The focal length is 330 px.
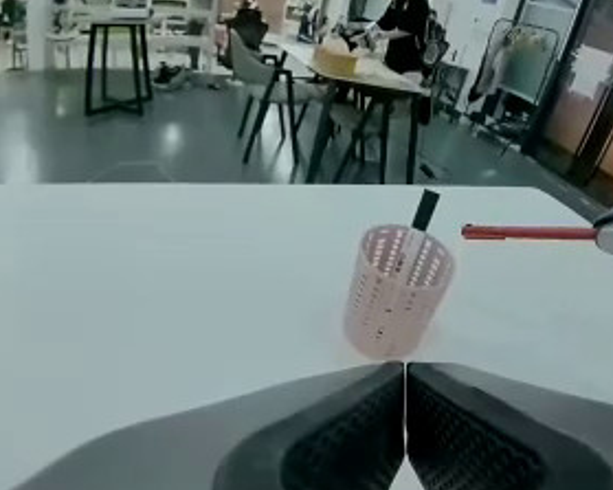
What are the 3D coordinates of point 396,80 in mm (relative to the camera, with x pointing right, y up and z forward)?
(469, 920, 1657)

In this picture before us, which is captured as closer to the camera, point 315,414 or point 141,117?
point 315,414

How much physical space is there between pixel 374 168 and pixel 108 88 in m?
2.616

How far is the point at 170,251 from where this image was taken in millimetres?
396

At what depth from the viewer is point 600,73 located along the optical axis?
7.493 feet

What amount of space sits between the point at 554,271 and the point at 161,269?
55.7 cm

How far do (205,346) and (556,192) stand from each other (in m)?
3.534

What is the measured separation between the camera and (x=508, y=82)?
10.837 ft

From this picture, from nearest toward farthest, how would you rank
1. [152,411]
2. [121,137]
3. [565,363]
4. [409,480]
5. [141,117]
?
[409,480], [152,411], [565,363], [121,137], [141,117]

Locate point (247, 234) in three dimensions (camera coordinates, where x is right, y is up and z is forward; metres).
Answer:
(-0.076, 0.013, 0.439)

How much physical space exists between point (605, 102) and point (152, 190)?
397.5 centimetres

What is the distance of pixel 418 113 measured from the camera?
175.3cm

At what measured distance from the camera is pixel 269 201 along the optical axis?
1.659 feet

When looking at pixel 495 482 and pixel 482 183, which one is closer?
pixel 495 482

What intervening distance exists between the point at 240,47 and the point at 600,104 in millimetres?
3514

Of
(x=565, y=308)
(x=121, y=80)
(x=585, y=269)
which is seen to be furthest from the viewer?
(x=121, y=80)

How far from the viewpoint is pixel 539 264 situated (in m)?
0.451

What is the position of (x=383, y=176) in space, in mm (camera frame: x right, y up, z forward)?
(478, 432, 2038)

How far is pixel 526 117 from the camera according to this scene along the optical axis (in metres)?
3.228

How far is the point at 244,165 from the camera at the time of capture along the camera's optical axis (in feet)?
7.170

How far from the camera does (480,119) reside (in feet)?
12.278

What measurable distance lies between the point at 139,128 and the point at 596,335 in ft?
9.340

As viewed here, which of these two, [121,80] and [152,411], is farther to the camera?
[121,80]
